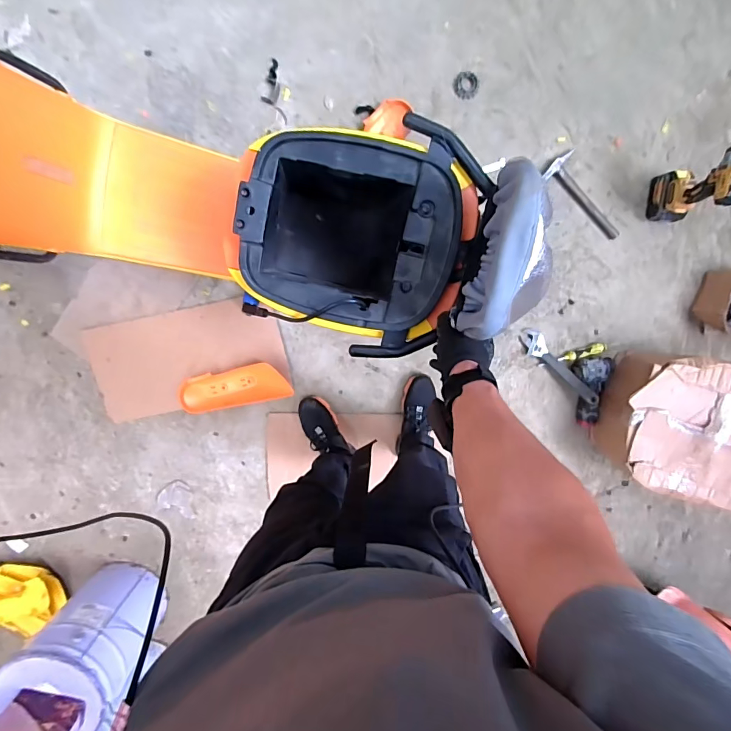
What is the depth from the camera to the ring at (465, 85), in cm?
108.5
